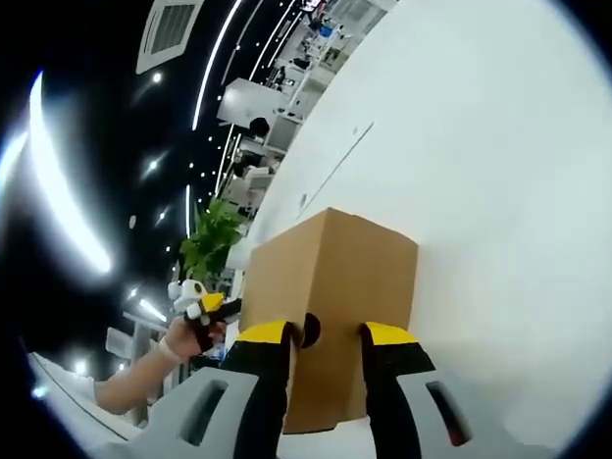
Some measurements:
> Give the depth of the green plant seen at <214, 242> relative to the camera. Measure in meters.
0.736 m
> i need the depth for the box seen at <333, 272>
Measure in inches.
4.5 in
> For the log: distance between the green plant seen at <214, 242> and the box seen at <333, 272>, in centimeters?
72.3 cm
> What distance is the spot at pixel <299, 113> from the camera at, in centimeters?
270.9 cm
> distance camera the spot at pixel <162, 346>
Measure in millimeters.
314 mm
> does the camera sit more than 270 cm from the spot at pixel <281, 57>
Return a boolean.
True
